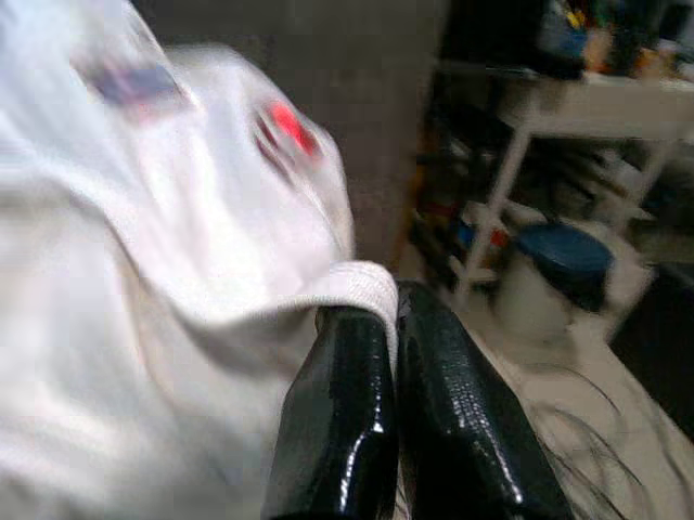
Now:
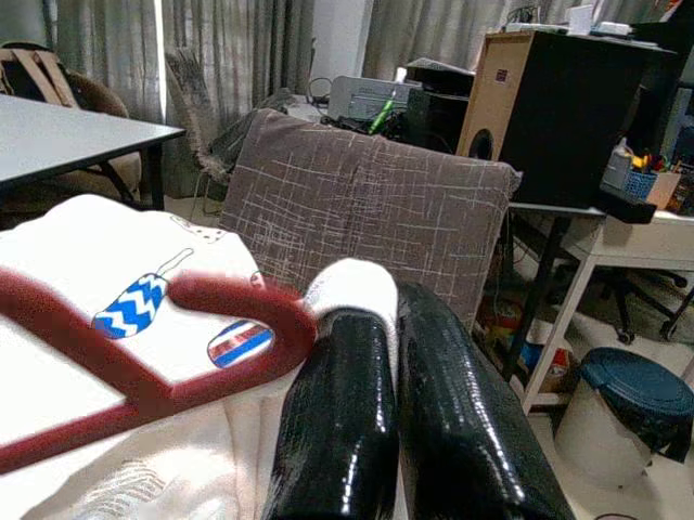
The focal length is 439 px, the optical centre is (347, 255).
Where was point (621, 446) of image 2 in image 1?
[549, 306]
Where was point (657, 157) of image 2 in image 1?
[592, 14]
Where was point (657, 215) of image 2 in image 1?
[589, 77]
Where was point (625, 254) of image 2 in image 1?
[556, 120]
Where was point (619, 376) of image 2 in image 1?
[549, 241]
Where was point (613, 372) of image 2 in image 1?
[543, 238]
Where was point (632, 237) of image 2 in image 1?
[563, 102]
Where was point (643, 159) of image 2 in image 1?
[578, 17]
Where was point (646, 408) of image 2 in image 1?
[572, 268]
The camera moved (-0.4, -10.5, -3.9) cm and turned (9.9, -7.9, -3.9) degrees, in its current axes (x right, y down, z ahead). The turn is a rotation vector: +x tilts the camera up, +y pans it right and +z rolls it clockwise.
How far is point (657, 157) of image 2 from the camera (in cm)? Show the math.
Same point in image 1: (592, 14)
Lens distortion: small
With the camera's turn undone = (592, 14) rotated by (-9.9, 7.9, 3.9) degrees = (670, 107)
Disparity in y = 107 - 157 = -50 px
Pixels from centre = 107 - 255 = -148 px
Depth = (focal length * move down - pixels from centre * move ahead) / disparity = (439 * (-10.5) - (-148) * (-3.9)) / (-50) = (-4609.5 - 577.2) / (-50) = -5186.7 / (-50) = 103.7 cm
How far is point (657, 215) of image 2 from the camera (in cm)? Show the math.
Same point in image 1: (589, 77)
Lens distortion: small
With the camera's turn undone = (589, 77) rotated by (-9.9, 7.9, 3.9) degrees = (669, 168)
Disparity in y = 168 - 215 = -47 px
Pixels from centre = 168 - 255 = -87 px
Depth = (focal length * move down - pixels from centre * move ahead) / disparity = (439 * (-10.5) - (-87) * (-3.9)) / (-47) = (-4609.5 - 339.3) / (-47) = -4948.8 / (-47) = 105.3 cm
